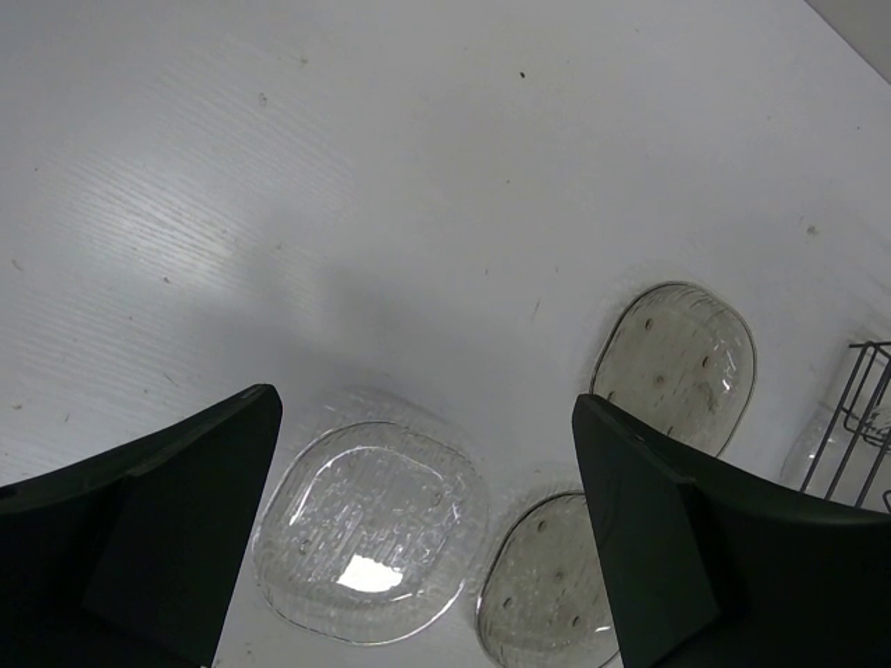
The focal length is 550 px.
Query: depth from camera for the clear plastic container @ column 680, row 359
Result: 42.5 cm.
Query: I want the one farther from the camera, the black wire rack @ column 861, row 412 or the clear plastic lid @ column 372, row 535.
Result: The black wire rack.
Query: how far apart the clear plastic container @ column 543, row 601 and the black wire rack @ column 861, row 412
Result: 34.2 cm.
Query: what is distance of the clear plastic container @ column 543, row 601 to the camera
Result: 41.2 cm.
